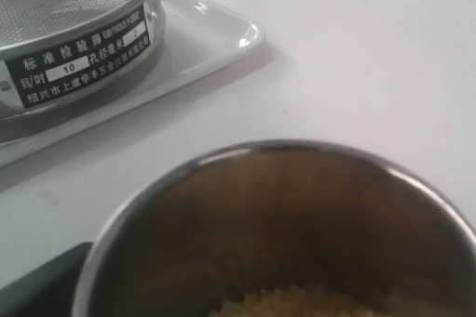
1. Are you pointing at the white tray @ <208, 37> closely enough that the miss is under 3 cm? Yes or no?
no
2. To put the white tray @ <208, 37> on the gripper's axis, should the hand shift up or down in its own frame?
The gripper should go up.
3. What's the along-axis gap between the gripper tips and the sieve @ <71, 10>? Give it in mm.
Something like 256 mm.
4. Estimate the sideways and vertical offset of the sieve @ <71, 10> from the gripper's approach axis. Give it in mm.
Move the gripper 161 mm to the left and 58 mm up.
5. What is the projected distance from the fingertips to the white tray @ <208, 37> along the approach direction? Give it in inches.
9.2 in or so.
